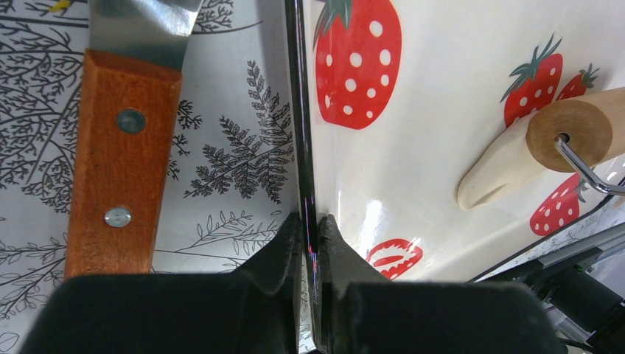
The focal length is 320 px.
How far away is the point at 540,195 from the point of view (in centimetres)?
26.7

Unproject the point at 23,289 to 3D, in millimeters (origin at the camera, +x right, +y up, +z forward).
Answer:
(-100, -38, 108)

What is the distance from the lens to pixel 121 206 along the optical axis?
3.70 inches

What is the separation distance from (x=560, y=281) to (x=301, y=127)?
476 mm

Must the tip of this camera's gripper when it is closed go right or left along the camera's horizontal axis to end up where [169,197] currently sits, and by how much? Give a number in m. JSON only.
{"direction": "left", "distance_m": 0.051}

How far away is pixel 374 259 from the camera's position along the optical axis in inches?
7.76

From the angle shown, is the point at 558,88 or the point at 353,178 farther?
the point at 558,88

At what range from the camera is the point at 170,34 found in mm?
84

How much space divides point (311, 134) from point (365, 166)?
39 mm

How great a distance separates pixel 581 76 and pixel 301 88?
0.196m

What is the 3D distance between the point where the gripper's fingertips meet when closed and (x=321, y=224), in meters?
0.023

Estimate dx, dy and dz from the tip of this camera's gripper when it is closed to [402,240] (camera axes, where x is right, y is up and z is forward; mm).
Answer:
(59, -20, 52)

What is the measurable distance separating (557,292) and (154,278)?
544mm

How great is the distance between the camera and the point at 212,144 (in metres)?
0.113

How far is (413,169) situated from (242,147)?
0.310 feet

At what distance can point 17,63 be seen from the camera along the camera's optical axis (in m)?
0.078

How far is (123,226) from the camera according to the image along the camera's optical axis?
97mm

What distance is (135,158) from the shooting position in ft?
0.292

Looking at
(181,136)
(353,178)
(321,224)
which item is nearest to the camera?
(181,136)

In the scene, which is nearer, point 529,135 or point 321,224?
point 321,224

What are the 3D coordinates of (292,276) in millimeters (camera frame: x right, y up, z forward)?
(-5, -24, 79)

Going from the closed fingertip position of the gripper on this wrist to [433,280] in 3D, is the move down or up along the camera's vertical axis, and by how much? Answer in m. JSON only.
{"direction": "down", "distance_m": 0.058}

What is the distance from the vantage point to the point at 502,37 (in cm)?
14.8

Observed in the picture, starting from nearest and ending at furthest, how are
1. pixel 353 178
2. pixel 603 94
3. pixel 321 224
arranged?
pixel 321 224 → pixel 353 178 → pixel 603 94

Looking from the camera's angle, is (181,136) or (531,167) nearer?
(181,136)

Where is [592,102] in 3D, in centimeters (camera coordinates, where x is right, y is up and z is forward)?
(14.7, 4.1, 16.5)

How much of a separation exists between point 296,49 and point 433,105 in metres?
0.079
